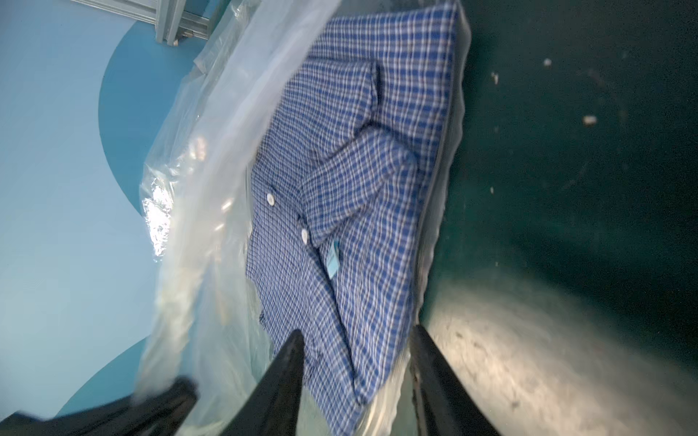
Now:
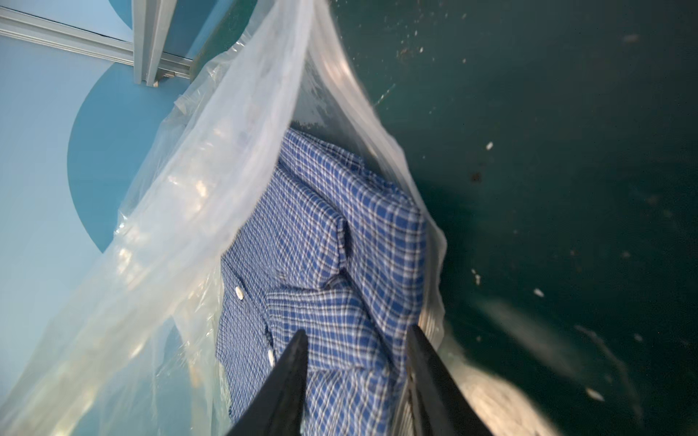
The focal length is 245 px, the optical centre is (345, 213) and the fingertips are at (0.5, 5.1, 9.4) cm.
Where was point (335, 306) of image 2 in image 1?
[368, 144]
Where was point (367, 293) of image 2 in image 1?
[398, 117]
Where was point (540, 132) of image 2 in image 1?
out of view
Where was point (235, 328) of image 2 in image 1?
[265, 238]
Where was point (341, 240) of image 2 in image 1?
[374, 81]
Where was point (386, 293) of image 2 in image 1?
[417, 103]
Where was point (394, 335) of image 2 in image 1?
[423, 136]
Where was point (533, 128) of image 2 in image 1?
out of view
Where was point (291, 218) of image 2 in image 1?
[325, 93]
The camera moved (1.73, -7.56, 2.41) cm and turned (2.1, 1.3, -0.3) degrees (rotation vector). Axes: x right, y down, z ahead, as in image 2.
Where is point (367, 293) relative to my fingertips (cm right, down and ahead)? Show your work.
In image 1: (398, 117)
Lens distortion: small, but non-square pixels can throw off triangulation
Depth by eye ≈ 11.7 cm
Right of the camera ≈ 1.0 cm
Down from the camera ≈ 3.6 cm
From the fingertips = (right, down, depth) − fingertips = (1.0, 3.6, 11.7) − (0.5, 5.1, 9.4) = (0.5, -1.5, 2.3) cm
Is that point where the fingertips would close? no
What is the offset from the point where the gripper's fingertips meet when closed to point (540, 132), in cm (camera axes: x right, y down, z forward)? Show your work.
In image 1: out of view, so can't triangulate
Depth by eye ≈ 7.5 cm
Right of the camera ≈ 6.0 cm
Down from the camera ≈ -2.3 cm
From the fingertips = (right, down, depth) − fingertips = (6.0, -2.3, 7.5) − (0.5, 5.1, 9.4) = (5.5, -7.4, -1.9) cm
Is that point where the fingertips would close? no
